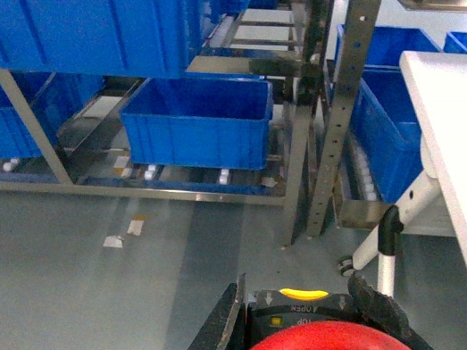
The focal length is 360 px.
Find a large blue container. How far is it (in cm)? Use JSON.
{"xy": [206, 136], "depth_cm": 103.2}
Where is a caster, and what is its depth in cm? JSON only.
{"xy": [346, 266], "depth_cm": 112.8}
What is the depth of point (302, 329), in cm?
6.7
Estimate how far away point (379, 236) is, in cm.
80.6
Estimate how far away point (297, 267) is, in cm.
118.8
